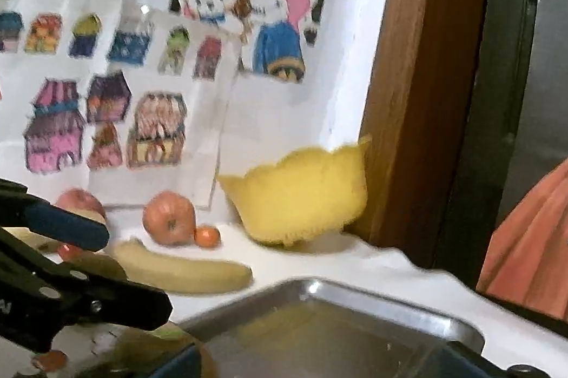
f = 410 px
Prompt: Up or down: where is the yellow bowl at pixel (315,192) in the image relative to the bare metal tray at pixel (365,350)?
[A] up [B] down
Response: A

Prompt: does moving the yellow bowl at pixel (315,192) to the bare metal tray at pixel (365,350) mean bringing it closer to the camera or farther from the camera?
[A] closer [B] farther
Response: A

